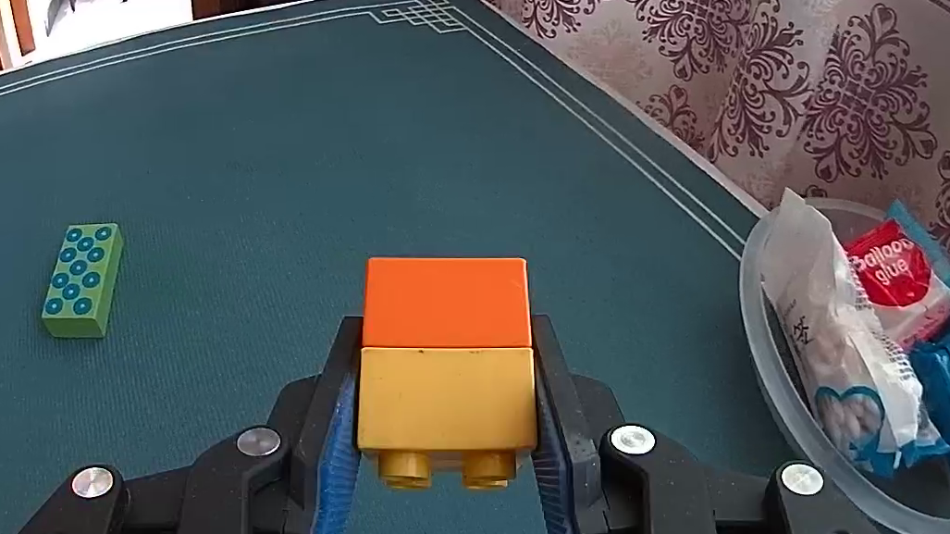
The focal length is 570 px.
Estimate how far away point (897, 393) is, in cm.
15.9
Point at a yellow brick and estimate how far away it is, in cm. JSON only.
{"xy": [424, 400], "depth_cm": 9.5}
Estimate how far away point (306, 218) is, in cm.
29.3
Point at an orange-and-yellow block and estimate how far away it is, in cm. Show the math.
Pixel: (449, 353)
Endpoints: (361, 372), (533, 373)
Size in pixels = √((533 - 361)² + (373 - 372)²) = 172 px
Actual size ≈ 3.1 cm
Distance = focal length · actual size / size in pixels = 570 · 3.1 / 172 = 10.3 cm
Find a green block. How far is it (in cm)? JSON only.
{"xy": [79, 287], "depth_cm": 21.8}
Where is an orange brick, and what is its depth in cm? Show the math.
Pixel: (418, 300)
Endpoints: (365, 302), (527, 303)
Size in pixels = √((527 - 365)² + (303 - 302)²) = 162 px
Actual size ≈ 3.1 cm
Distance = focal length · actual size / size in pixels = 570 · 3.1 / 162 = 10.9 cm
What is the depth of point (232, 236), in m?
0.28
